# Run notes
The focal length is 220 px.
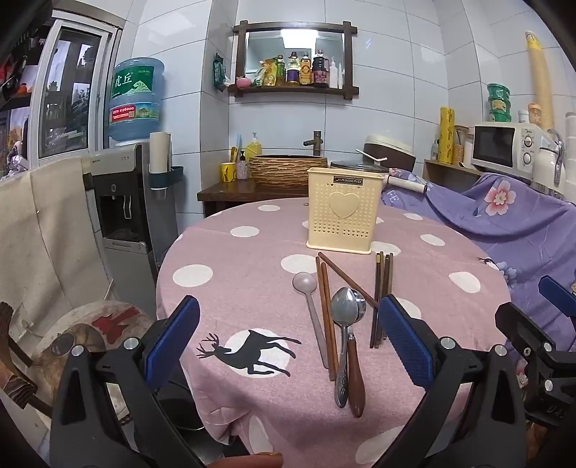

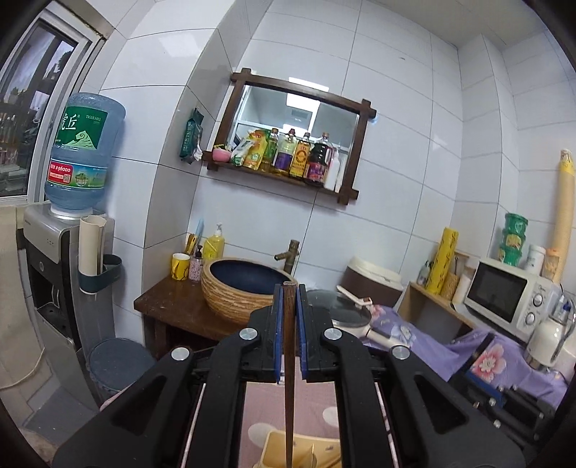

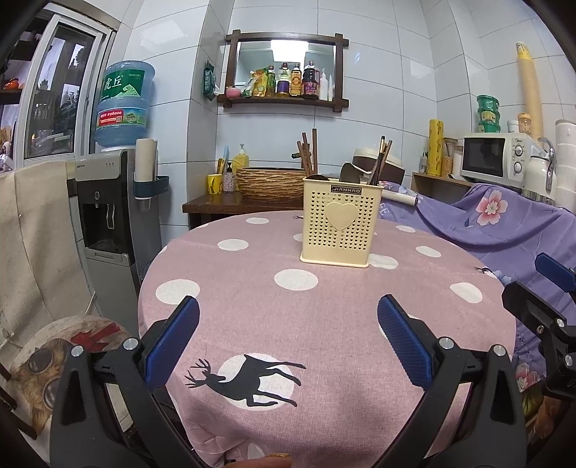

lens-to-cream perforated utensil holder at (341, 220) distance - 379 millimetres
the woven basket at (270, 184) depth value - 893 millimetres
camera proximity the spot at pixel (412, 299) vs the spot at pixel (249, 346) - The spot at pixel (249, 346)
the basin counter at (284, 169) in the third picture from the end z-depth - 903 millimetres
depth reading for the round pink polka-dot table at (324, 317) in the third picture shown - 266 millimetres
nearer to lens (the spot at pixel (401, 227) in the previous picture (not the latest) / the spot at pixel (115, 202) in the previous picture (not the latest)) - The spot at pixel (115, 202) in the previous picture (not the latest)
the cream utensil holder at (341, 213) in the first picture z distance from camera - 404 millimetres
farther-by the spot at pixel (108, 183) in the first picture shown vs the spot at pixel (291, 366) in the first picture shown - 506 millimetres
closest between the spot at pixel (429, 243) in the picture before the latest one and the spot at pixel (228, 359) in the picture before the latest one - The spot at pixel (228, 359) in the picture before the latest one
